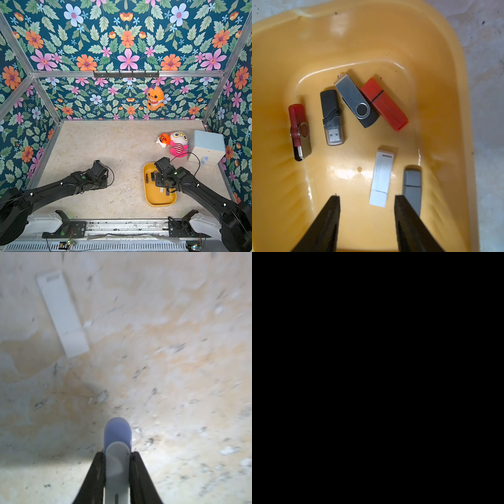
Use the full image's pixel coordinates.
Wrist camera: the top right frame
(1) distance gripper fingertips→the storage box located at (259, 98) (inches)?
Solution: Roughly 4.5 in
